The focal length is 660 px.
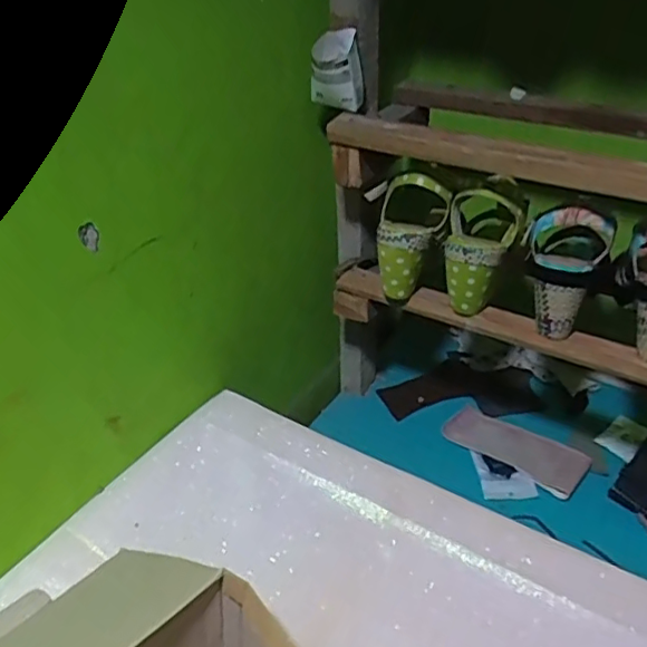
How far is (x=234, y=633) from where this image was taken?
1.765 ft

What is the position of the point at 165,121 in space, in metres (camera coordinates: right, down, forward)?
(-0.148, -0.190, 0.614)

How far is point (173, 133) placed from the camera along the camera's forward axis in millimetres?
622

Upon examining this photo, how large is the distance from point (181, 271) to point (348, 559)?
0.327 meters

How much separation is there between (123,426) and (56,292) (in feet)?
0.590

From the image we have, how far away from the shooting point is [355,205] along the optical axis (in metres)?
0.801

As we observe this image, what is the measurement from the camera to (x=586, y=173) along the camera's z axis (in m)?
0.569

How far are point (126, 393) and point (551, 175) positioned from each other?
458 millimetres

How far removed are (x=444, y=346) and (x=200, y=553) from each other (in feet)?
1.811

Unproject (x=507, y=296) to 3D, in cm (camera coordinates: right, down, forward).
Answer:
(20.2, -3.0, 72.4)

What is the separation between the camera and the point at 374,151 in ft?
2.193

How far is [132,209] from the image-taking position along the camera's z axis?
0.598m

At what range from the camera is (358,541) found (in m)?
0.622

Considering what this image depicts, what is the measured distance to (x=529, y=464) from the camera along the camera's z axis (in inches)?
33.56

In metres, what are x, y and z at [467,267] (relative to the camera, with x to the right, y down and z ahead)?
(0.148, -0.058, 0.673)

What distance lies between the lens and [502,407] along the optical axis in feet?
3.144

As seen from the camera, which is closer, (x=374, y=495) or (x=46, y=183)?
(x=46, y=183)

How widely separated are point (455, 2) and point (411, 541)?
572 millimetres

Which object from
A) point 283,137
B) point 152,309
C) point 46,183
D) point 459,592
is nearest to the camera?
point 46,183

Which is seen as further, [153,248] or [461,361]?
[461,361]

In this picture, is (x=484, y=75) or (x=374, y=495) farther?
(x=484, y=75)

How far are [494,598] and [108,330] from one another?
16.68 inches

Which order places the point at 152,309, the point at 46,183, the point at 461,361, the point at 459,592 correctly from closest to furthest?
the point at 46,183, the point at 459,592, the point at 152,309, the point at 461,361
